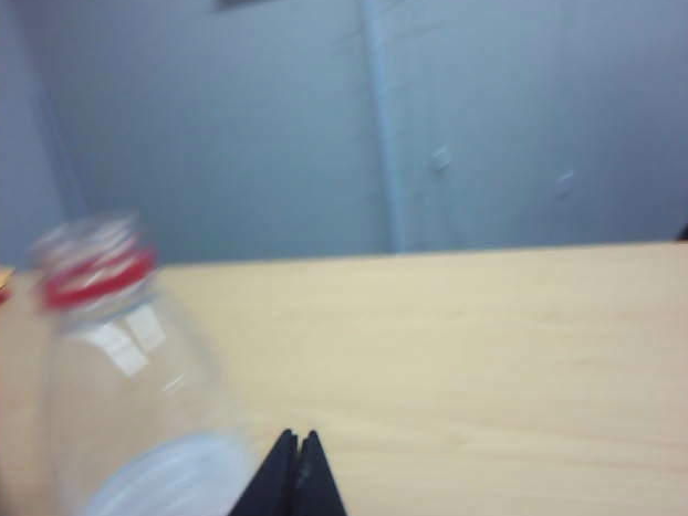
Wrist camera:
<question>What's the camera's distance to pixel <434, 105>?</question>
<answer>Around 1.750 meters</answer>
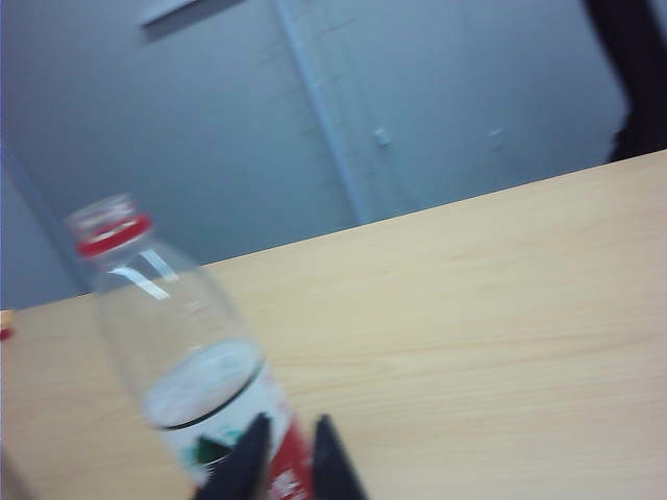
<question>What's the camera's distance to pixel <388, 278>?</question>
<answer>Around 0.559 meters</answer>
